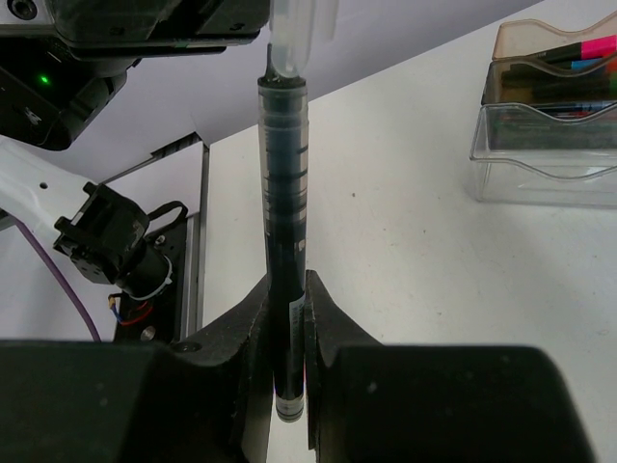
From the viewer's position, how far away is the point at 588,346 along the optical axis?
280 mm

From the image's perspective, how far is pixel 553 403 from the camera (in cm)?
3.2

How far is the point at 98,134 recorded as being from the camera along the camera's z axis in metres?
0.668

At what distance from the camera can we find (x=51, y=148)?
0.774 ft

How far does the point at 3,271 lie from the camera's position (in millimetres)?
665

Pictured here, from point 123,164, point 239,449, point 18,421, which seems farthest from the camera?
point 123,164

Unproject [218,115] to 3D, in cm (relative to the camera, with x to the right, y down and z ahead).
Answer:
(-16.4, -22.0, 68.2)

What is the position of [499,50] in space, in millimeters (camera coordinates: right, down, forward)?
(228, -222, 446)

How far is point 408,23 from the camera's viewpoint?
2.003ft

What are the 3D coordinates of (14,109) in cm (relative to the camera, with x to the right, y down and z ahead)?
(-16.3, -7.1, 20.7)

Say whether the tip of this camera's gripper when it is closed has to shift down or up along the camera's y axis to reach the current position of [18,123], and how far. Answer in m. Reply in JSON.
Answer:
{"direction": "up", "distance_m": 0.082}

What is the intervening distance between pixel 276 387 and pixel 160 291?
391 mm

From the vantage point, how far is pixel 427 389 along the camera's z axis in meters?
0.032

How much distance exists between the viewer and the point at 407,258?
38.4 cm

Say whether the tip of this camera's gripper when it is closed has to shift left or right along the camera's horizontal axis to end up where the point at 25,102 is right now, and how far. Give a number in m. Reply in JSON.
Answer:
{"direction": "left", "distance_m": 0.145}

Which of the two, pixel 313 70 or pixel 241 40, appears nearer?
pixel 241 40

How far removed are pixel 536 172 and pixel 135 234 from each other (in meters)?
0.402

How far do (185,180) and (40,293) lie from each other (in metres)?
0.284

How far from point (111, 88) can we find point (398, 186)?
315 millimetres

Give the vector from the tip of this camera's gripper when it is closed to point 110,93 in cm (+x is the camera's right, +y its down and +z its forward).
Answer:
(-12.1, -10.9, 9.1)

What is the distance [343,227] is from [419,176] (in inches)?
4.30

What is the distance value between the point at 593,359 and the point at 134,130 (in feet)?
2.348

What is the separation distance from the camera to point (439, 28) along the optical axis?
2.041 feet

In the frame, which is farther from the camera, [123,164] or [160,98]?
[123,164]

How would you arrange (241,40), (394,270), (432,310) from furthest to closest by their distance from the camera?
(394,270) → (432,310) → (241,40)

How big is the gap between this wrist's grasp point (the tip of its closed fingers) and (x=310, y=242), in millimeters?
296

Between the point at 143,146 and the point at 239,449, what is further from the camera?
the point at 143,146
